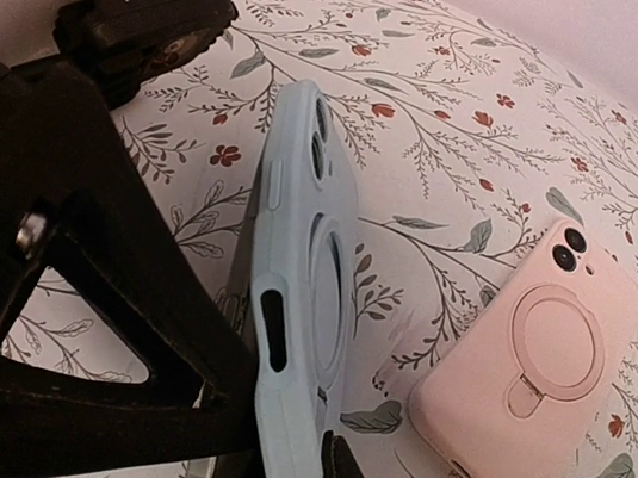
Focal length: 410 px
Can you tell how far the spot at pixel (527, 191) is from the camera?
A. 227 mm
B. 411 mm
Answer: A
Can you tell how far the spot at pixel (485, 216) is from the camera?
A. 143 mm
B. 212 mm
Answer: B
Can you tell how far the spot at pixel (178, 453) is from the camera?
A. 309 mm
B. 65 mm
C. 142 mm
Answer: B
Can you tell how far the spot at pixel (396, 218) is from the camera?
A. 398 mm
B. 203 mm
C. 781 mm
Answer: B
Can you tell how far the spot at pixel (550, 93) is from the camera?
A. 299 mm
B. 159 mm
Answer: A
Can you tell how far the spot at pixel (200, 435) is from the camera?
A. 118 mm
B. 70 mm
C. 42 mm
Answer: B
